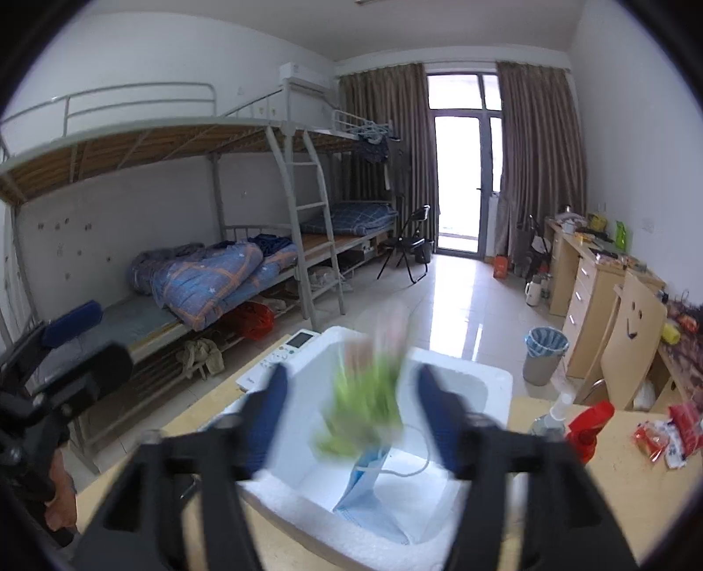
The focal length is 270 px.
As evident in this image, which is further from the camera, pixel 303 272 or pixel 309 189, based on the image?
pixel 309 189

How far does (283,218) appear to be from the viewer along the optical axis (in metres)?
2.976

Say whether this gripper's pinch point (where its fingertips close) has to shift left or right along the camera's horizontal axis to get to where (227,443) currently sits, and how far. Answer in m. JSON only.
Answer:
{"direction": "left", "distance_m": 0.039}

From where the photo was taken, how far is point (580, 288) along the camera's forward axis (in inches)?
46.78

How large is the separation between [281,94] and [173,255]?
2261 mm

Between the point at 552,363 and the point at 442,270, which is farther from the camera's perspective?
the point at 442,270

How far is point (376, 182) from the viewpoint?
3.439 m

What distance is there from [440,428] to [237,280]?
139.4 cm

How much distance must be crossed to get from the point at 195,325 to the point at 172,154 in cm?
144.7

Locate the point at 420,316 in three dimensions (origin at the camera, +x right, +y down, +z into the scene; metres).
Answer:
(0.534, 0.129, 2.061)

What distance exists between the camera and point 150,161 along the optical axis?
1462mm

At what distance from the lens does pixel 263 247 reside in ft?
5.656

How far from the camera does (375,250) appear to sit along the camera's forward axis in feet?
10.398

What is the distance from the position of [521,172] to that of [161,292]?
3.538 m

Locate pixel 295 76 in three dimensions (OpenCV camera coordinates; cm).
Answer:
(-64.8, -259.5, 227.6)

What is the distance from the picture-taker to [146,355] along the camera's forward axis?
1022 millimetres

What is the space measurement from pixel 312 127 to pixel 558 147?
2752 millimetres

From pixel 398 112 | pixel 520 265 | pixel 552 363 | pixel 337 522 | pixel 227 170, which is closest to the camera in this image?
pixel 337 522

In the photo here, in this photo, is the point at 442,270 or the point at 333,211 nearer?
the point at 442,270

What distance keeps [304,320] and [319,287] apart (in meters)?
0.296

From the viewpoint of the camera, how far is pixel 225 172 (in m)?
2.173

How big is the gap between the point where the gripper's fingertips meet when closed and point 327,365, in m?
0.114

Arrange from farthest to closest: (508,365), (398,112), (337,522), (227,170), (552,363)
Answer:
1. (398,112)
2. (227,170)
3. (508,365)
4. (552,363)
5. (337,522)

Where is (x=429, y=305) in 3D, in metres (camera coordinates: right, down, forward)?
(0.655, 0.047, 2.203)

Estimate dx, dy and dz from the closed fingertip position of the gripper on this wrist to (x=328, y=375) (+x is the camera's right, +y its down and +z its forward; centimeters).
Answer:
(-2.3, 3.3, 11.1)

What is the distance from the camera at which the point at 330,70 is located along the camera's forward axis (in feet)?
9.453

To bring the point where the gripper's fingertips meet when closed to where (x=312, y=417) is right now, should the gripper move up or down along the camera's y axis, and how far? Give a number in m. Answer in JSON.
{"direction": "down", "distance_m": 0.072}
